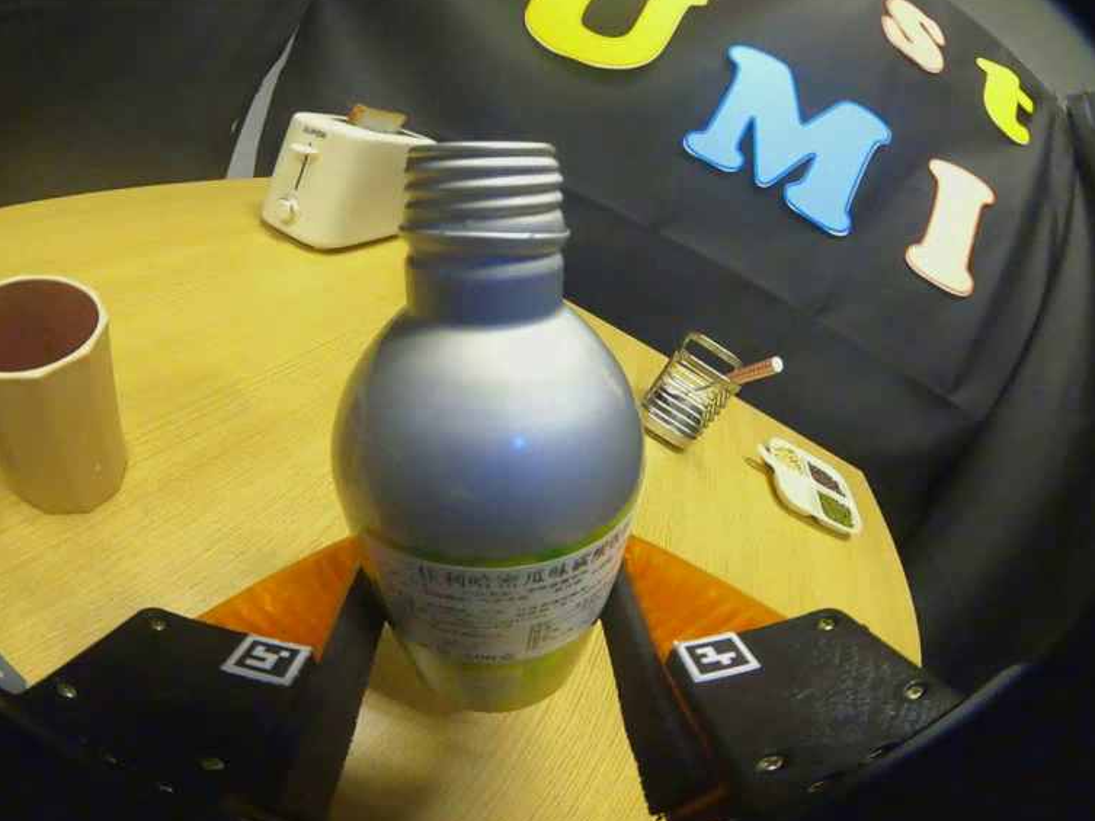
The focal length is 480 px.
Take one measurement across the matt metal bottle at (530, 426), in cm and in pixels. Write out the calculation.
Real size: about 5.8 cm
Edge pixels: (335, 426), (642, 426)
Size in pixels = 642 - 335 = 307 px
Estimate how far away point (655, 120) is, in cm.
68.6
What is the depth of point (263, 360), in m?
0.348
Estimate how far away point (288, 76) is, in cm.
90.4
